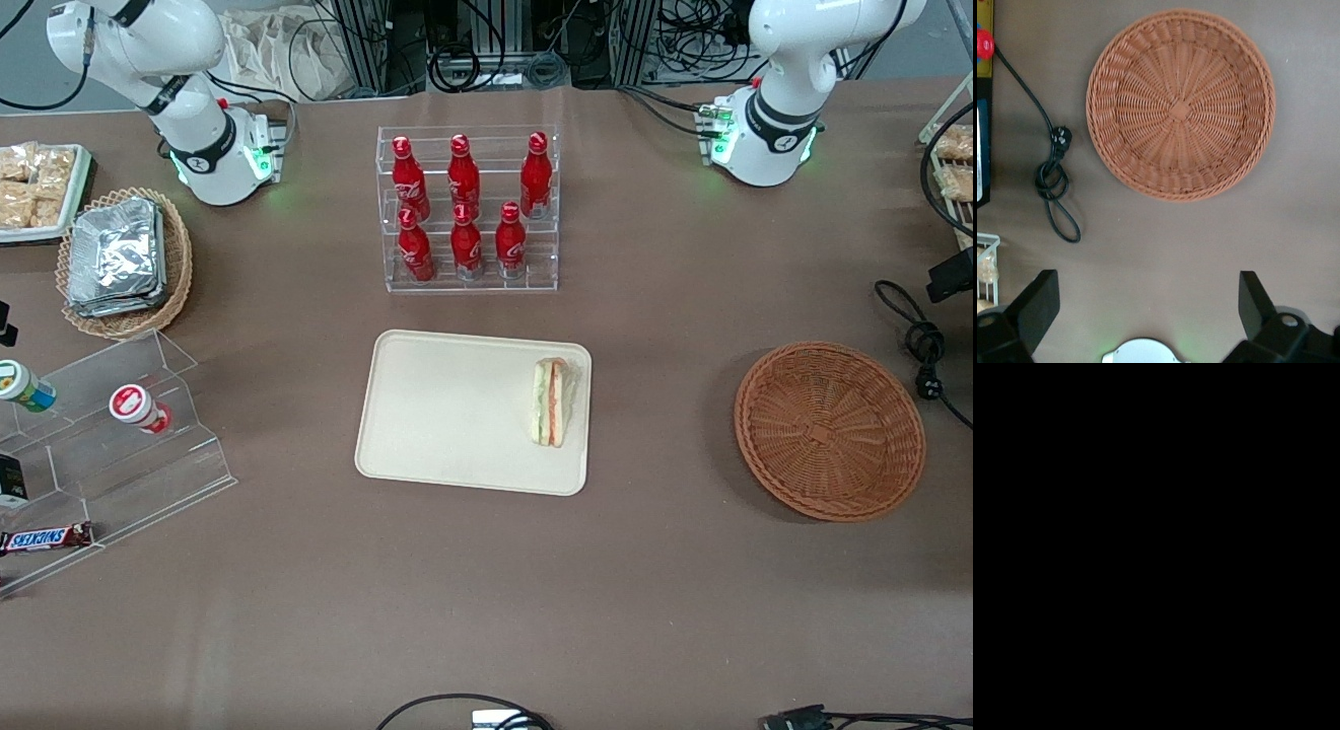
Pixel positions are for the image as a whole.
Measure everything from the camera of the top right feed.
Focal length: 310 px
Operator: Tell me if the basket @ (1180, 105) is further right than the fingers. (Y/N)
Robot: Y
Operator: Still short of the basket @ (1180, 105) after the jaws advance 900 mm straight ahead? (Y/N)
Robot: N
